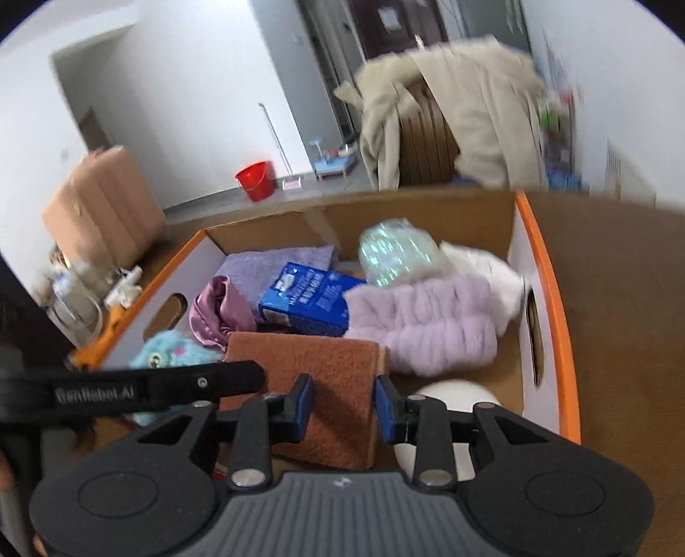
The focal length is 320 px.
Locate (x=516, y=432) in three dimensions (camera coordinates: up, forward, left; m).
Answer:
(-0.033, 0.073, -0.047)

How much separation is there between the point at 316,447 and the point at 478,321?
11.2 cm

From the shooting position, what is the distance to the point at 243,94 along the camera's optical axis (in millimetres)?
2199

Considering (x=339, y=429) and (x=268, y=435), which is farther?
(x=339, y=429)

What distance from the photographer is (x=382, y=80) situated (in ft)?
2.360

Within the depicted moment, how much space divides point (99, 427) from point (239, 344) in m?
0.258

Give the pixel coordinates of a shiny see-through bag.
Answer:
(398, 253)

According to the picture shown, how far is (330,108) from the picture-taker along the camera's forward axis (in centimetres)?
284.7

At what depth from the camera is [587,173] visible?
1064 millimetres

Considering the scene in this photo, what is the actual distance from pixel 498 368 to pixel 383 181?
31.99 inches

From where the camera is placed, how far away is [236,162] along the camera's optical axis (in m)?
2.771

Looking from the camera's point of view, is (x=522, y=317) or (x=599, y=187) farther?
(x=599, y=187)

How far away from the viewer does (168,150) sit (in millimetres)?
2846

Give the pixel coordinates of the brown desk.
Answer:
(621, 309)

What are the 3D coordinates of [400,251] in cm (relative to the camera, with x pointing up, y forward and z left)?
(4.1, 21.9, -3.9)

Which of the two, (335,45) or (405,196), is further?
(335,45)

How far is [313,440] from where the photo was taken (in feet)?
0.443

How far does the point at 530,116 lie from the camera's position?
1.964ft

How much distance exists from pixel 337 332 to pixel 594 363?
18.8cm
